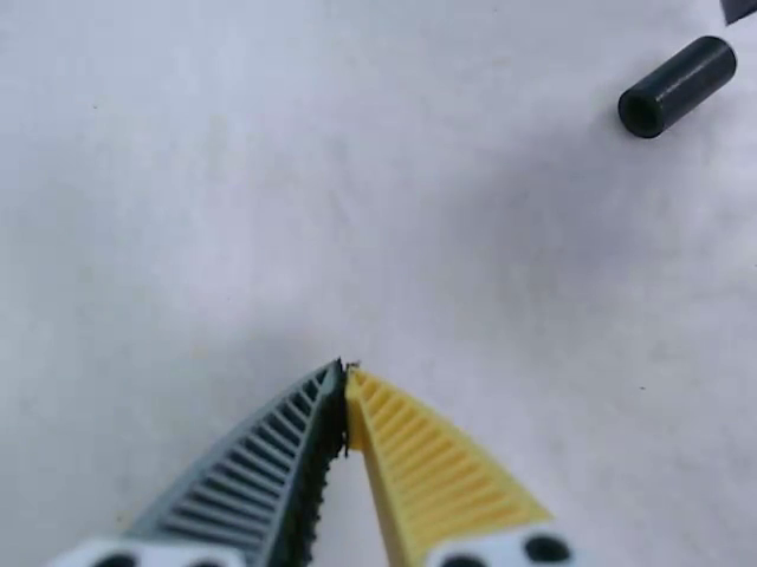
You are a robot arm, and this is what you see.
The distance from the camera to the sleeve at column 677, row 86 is 169 millimeters.
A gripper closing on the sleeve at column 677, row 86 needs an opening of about 17 millimeters.
